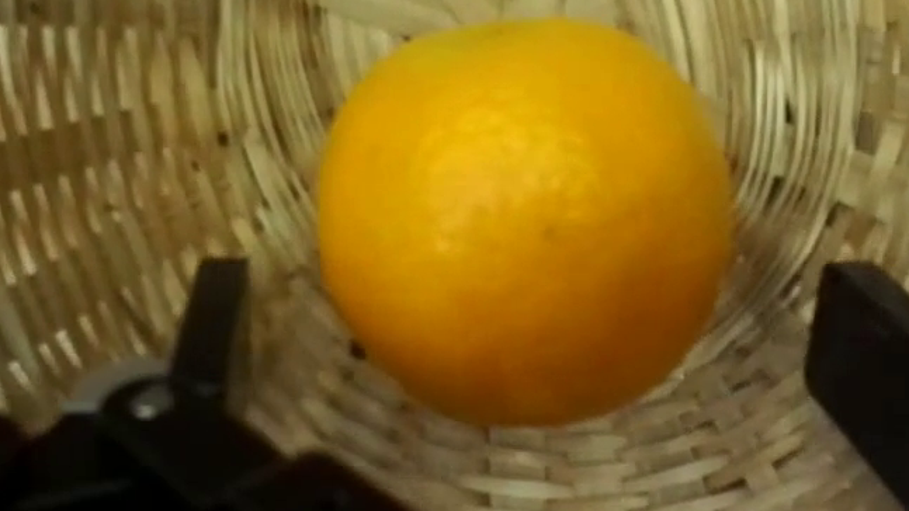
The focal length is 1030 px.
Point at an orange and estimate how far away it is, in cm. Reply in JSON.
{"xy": [526, 219], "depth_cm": 11.8}
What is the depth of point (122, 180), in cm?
16.0
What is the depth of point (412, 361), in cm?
13.0
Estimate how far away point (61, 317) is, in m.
0.15
